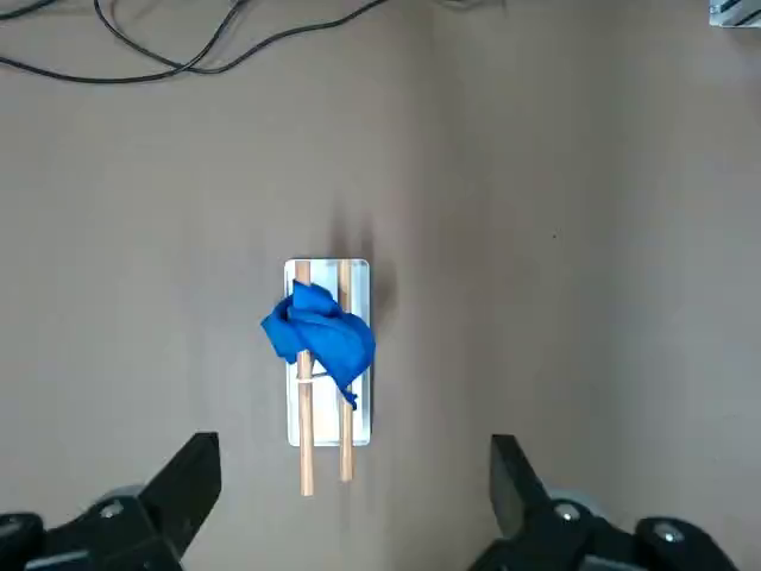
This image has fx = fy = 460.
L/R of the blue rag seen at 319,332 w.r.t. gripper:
left
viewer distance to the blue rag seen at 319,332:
0.443 metres
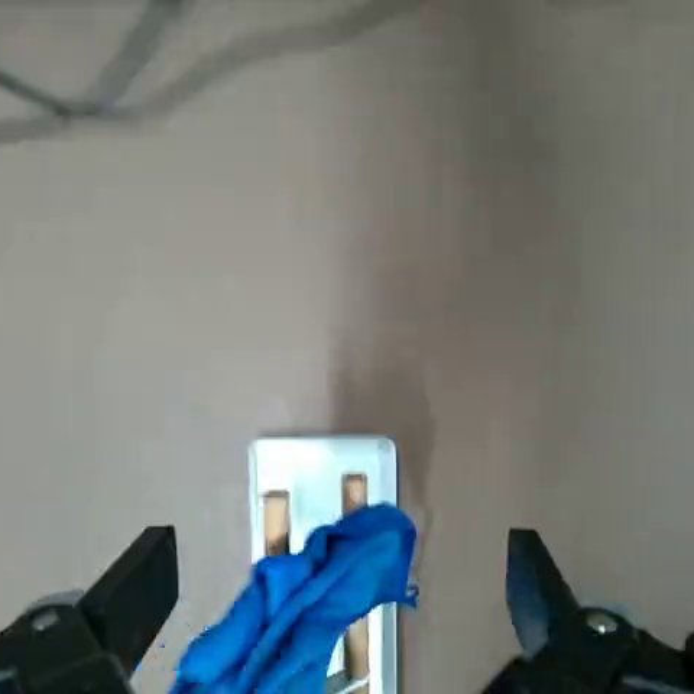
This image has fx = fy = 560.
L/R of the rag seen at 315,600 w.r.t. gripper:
left
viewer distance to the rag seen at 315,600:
0.271 metres
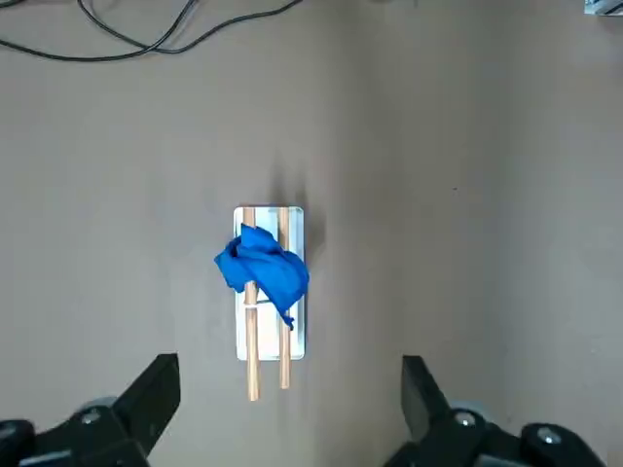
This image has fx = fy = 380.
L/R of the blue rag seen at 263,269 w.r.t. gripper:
left
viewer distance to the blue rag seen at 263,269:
0.441 metres
